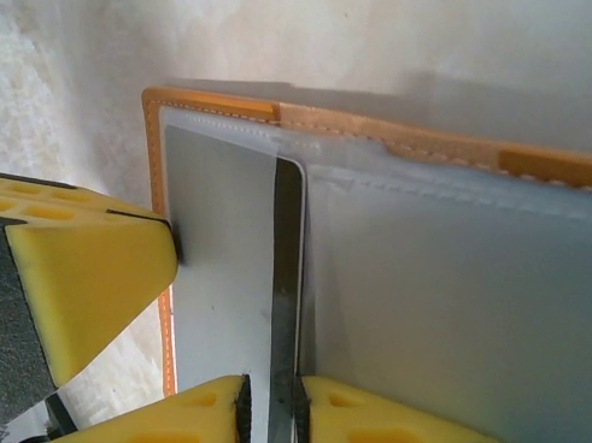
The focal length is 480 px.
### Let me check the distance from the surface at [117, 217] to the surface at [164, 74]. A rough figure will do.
0.04m

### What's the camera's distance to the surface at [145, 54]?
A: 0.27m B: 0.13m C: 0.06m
B

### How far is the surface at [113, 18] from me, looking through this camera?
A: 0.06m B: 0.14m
B

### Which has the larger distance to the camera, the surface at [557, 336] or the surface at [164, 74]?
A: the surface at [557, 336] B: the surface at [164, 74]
B

